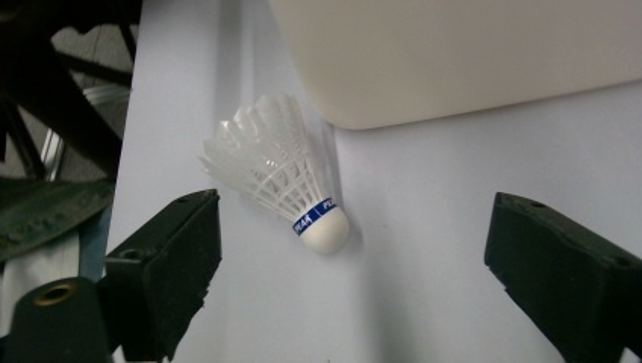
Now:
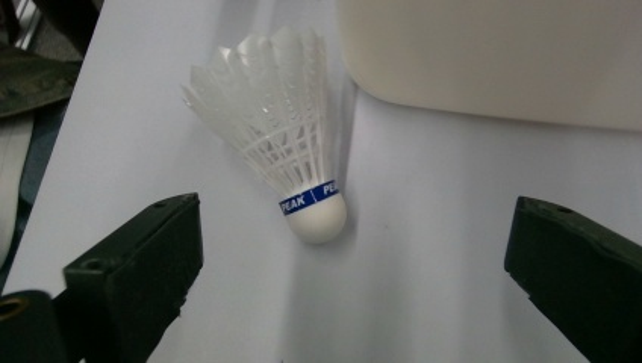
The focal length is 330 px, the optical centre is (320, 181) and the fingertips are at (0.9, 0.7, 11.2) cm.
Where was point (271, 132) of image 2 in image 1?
[272, 172]
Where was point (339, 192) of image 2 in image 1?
[338, 206]
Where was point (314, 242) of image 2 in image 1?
[327, 252]
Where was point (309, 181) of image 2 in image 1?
[311, 202]
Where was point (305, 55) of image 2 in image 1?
[282, 110]
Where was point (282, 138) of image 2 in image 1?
[281, 174]
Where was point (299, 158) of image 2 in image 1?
[298, 186]
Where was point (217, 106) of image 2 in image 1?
[228, 163]
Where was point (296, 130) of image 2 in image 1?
[290, 166]
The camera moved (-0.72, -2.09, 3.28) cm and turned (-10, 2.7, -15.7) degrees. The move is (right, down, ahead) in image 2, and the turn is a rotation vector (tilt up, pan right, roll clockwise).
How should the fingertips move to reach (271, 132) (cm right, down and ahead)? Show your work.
Match in image 1: (272, 172)
Lens distortion: small
Without the rotation = (272, 172) rotated by (10, -2.7, 15.7) degrees = (267, 99)
Shift in y = 99 − 132 = -33 px
Pixels from centre = 99 − 181 = -82 px
Depth = (focal length × move down − pixels from centre × move ahead) ÷ shift = (330 × (-2.09) − (-82) × 3.28) ÷ (-33) = (-689.7 − (-268.96)) ÷ (-33) = -420.74 ÷ (-33) = 12.7 cm
Right of the camera = (x − centre x) × depth ÷ focal length = (271 − 320) × 12.7 ÷ 330 = -1.9 cm
Down from the camera = (y − centre y) × depth ÷ focal length = (132 − 181) × 12.7 ÷ 330 = -1.9 cm
From the fingertips = (right, down, depth) − fingertips = (-1.9, -1.9, 12.7) − (0.9, 0.7, 11.2) = (-2.8, -2.6, 1.5) cm
Between the fingers? no
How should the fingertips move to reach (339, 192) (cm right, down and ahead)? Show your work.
Match in image 1: (338, 206)
Lens distortion: small
Without the rotation = (338, 206) rotated by (10, -2.7, 15.7) degrees = (323, 151)
Shift in y = 151 − 192 = -41 px
Pixels from centre = 151 − 181 = -30 px
Depth = (focal length × move down − pixels from centre × move ahead) ÷ shift = (330 × (-2.09) − (-30) × 3.28) ÷ (-41) = (-689.7 − (-98.4)) ÷ (-41) = -591.3 ÷ (-41) = 14.4 cm
Right of the camera = (x − centre x) × depth ÷ focal length = (339 − 320) × 14.4 ÷ 330 = 0.8 cm
Down from the camera = (y − centre y) × depth ÷ focal length = (192 − 181) × 14.4 ÷ 330 = 0.5 cm
From the fingertips = (right, down, depth) − fingertips = (0.8, 0.5, 14.4) − (0.9, 0.7, 11.2) = (-0.1, -0.2, 3.2) cm
Between the fingers? no
